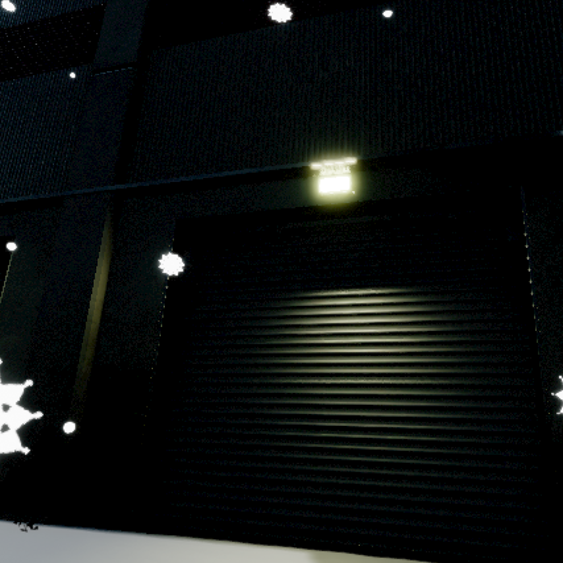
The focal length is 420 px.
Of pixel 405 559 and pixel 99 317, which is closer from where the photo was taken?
pixel 405 559

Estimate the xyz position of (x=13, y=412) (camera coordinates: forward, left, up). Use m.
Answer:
(0.68, 0.41, -0.21)

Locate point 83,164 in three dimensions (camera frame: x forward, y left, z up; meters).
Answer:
(7.55, 3.24, 1.91)

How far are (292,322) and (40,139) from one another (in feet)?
20.0

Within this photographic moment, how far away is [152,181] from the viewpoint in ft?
22.5

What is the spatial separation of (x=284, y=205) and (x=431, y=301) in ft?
8.24

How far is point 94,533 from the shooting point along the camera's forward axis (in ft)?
16.5

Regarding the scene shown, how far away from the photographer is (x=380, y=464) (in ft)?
16.2

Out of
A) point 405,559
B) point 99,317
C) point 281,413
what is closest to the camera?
point 405,559

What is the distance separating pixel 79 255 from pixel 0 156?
337 cm

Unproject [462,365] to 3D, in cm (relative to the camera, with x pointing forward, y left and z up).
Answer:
(502, -227, -107)

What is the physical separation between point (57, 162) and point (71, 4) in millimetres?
3891

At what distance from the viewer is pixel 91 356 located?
6.36 m

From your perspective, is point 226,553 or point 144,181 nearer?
point 226,553

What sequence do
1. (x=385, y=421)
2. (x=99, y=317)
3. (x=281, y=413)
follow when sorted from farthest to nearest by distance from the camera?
(x=99, y=317), (x=281, y=413), (x=385, y=421)

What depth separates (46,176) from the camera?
26.4 ft

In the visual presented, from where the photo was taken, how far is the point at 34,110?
8795 millimetres

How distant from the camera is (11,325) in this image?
23.3 ft

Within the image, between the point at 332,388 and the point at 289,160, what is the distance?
3.43m

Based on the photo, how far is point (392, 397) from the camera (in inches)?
203

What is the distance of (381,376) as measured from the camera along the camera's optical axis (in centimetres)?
529

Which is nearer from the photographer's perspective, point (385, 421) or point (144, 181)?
point (385, 421)

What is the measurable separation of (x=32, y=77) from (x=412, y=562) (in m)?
10.6
